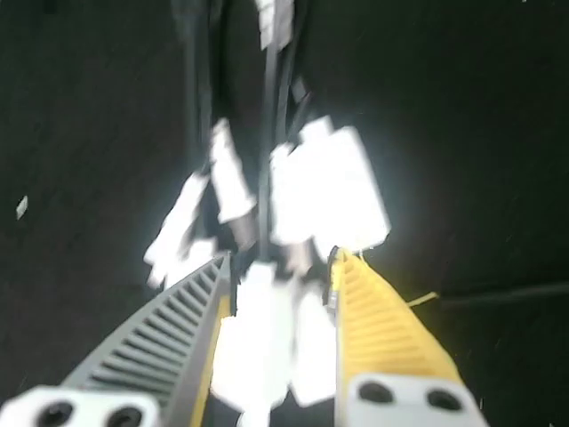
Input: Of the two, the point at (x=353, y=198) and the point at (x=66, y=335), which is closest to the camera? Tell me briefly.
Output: Going with the point at (x=353, y=198).
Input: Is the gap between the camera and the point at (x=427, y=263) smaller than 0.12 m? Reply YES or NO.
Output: NO
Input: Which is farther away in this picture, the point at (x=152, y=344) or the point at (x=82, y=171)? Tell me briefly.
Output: The point at (x=82, y=171) lies farther out.
